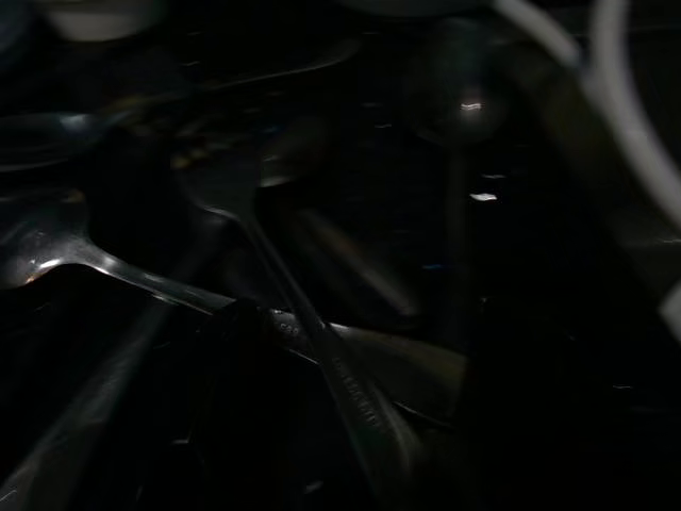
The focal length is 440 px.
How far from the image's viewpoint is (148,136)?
0.526 feet

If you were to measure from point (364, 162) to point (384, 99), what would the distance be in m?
0.04

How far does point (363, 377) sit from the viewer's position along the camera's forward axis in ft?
0.31

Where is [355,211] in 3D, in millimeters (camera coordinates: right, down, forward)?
(4, -14, 140)

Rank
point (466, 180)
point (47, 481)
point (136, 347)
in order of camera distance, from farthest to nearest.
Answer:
point (466, 180), point (136, 347), point (47, 481)

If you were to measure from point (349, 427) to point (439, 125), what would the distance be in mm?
112

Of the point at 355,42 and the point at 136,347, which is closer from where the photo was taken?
the point at 136,347

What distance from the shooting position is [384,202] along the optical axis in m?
0.14

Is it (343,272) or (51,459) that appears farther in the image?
(343,272)

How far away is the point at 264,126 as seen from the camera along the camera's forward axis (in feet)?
0.55

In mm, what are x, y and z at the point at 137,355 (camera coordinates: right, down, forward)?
(-50, 24, 105)

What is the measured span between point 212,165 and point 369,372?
0.09 meters

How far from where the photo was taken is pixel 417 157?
15.3 centimetres

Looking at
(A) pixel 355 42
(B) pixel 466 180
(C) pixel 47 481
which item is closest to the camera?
(C) pixel 47 481

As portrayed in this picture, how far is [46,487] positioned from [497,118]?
16.7cm

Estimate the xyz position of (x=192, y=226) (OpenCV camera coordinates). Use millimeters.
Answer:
(-45, -8, 130)

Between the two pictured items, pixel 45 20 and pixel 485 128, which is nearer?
pixel 485 128

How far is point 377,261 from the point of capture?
12.9 centimetres

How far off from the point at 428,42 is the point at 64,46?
182 mm

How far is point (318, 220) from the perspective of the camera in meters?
0.14

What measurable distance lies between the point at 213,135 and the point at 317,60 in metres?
0.07

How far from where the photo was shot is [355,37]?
0.683ft

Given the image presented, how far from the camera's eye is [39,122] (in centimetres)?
17.3
